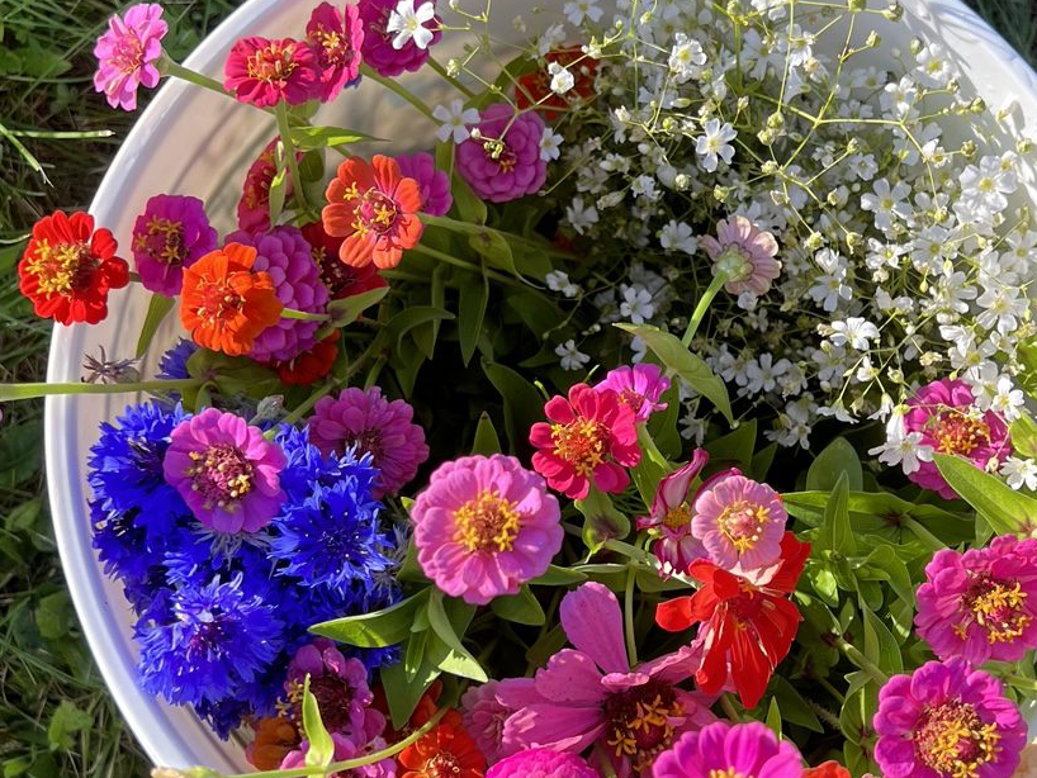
How wide do my fingers need to spread to hold the pink zinnia near (x=602, y=691) in millimetres?
59 millimetres
Is the coral zinnia near (x=740, y=622)'s width bigger than 75 millimetres? Yes or no?
no
